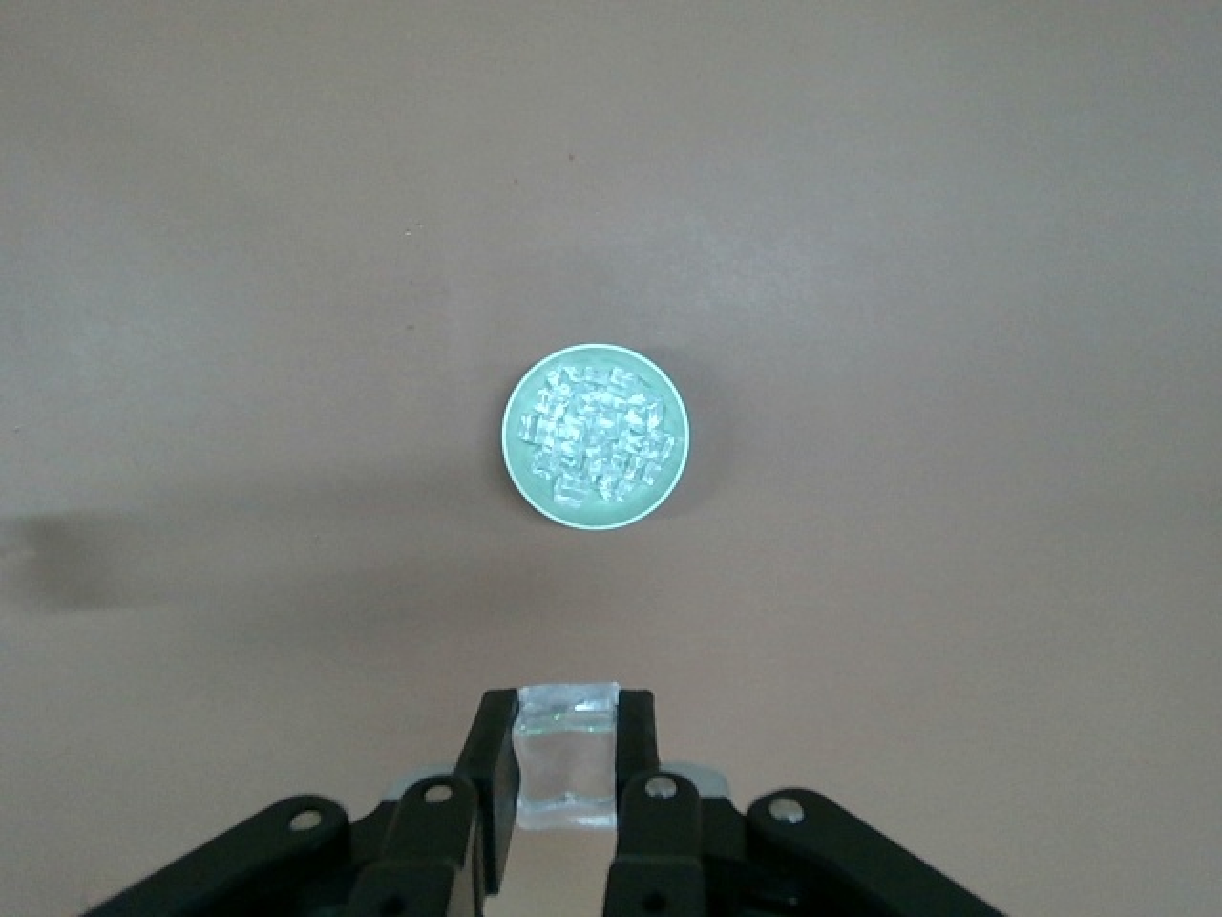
Q: how wide the green bowl is? Report lengths in millimetres.
A: 135 mm
